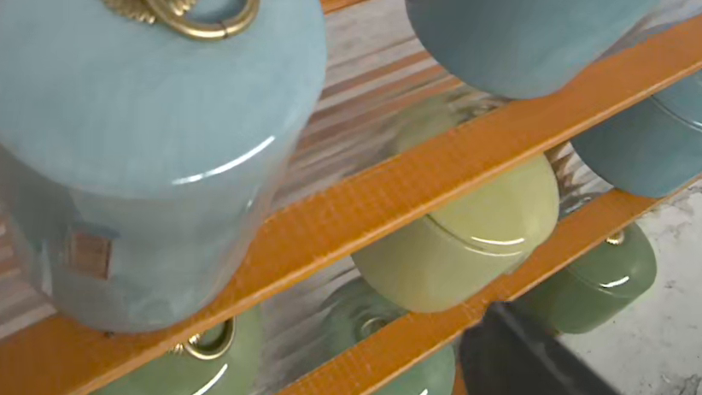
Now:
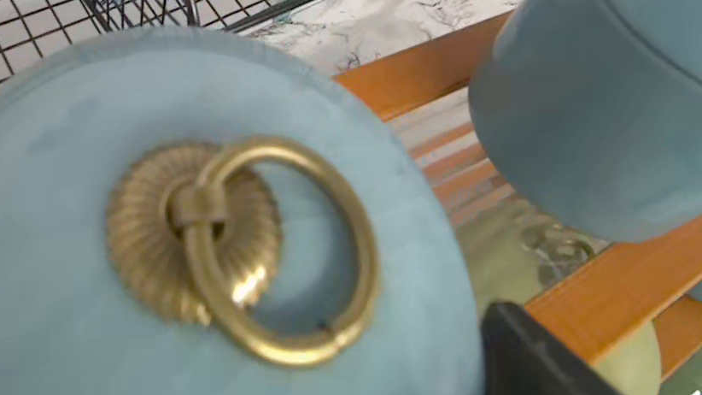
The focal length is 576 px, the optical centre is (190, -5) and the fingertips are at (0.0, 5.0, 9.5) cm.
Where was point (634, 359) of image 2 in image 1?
[536, 203]
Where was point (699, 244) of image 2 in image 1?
[585, 102]
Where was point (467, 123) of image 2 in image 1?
[407, 21]
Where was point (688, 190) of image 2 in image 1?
[566, 46]
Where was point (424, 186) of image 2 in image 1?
out of view
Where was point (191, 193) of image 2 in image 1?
out of view
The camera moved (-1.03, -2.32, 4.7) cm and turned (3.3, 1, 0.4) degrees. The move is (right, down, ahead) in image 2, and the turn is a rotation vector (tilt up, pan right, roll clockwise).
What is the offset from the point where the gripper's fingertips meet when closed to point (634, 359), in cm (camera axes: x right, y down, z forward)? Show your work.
In image 1: (536, 203)
Lens distortion: small
Corrected for the turn = (536, 203) rotated by (-3.3, -1, -0.4) degrees = (532, 236)
Shift in y = 236 − 359 = -123 px
Pixels from centre = 236 − (-5) = 241 px
Depth = (focal length × move down − pixels from centre × move ahead) ÷ shift = (576 × (-2.32) − 241 × 4.7) ÷ (-123) = (-1336.32 − 1132.7) ÷ (-123) = -2469.02 ÷ (-123) = 20.1 cm
Right of the camera ≈ 15.6 cm
Down from the camera ≈ 11.9 cm
Offset = (right, down, depth) − fingertips = (15.6, 11.9, 20.1) − (0.0, 5.0, 9.5) = (15.6, 6.9, 10.6) cm
If I closed now, would that point be between the fingertips? no
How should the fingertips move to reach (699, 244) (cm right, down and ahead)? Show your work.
In image 1: (585, 102)
Lens distortion: small
Corrected for the turn = (585, 102) rotated by (-3.3, -1, -0.4) degrees = (576, 133)
Shift in x = 576 − 699 = -123 px
Pixels from centre = 576 − 190 = 386 px
Depth = (focal length × move right − pixels from centre × move ahead) ÷ shift = (576 × (-1.03) − 386 × 4.7) ÷ (-123) = (-593.28 − 1814.2) ÷ (-123) = -2407.48 ÷ (-123) = 19.6 cm
Right of the camera ≈ 17.4 cm
Down from the camera ≈ 7.9 cm
Offset = (right, down, depth) − fingertips = (17.4, 7.9, 19.6) − (0.0, 5.0, 9.5) = (17.4, 2.9, 10.1) cm
If I closed now, would that point be between the fingertips? no
